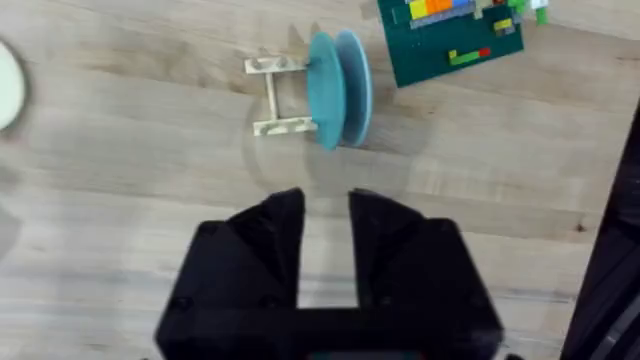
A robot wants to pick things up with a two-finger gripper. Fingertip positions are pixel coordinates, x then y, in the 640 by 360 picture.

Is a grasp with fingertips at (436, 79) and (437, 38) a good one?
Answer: No

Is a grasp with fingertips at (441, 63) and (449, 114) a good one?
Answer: No

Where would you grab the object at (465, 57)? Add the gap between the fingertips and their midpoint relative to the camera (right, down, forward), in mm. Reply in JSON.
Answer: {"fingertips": [[467, 41], [468, 71]], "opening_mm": 34, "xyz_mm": [170, -141, 434]}

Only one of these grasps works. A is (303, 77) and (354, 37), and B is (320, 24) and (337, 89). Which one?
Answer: A

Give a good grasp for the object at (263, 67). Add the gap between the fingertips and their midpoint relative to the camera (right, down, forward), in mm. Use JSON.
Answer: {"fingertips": [[306, 96], [363, 88]], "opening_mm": 54, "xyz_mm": [10, -76, 337]}

